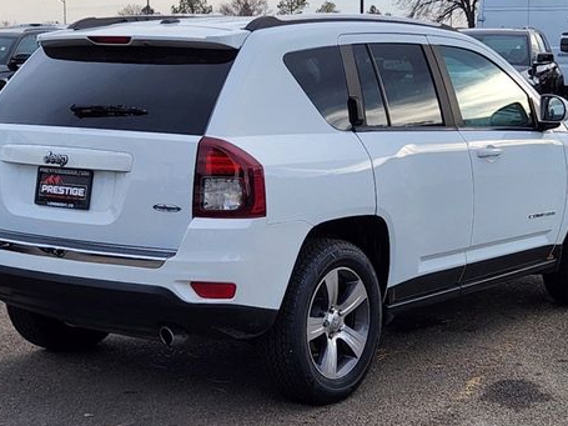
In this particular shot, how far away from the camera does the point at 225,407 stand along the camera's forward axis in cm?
457

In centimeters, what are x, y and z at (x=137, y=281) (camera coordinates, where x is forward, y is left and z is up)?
(409, 60, -28)

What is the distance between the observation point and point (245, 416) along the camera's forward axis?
446cm

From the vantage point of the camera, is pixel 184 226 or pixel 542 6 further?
pixel 542 6

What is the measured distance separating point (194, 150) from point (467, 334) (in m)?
2.45

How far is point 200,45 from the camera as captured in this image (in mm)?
4313

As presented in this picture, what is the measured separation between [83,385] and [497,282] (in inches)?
93.8

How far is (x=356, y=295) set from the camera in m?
4.66

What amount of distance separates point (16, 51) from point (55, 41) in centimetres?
1383

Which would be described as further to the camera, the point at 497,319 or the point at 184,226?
the point at 497,319

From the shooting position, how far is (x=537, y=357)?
529cm

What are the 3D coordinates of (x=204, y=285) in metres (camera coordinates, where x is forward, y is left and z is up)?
(4.04, 0.33, -0.30)

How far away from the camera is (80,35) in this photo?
4592 mm

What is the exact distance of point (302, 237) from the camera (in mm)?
4259

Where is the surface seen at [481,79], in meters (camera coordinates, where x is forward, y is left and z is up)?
(5.63, -1.13, 0.77)

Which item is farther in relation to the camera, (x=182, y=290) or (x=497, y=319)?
(x=497, y=319)

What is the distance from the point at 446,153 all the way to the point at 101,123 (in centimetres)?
181

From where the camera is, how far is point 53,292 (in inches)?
169

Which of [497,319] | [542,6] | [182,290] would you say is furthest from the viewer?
[542,6]

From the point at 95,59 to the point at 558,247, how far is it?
10.2ft

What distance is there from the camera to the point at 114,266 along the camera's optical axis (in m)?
4.13

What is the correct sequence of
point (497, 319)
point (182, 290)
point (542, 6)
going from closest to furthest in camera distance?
point (182, 290) < point (497, 319) < point (542, 6)

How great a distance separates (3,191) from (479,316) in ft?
10.2
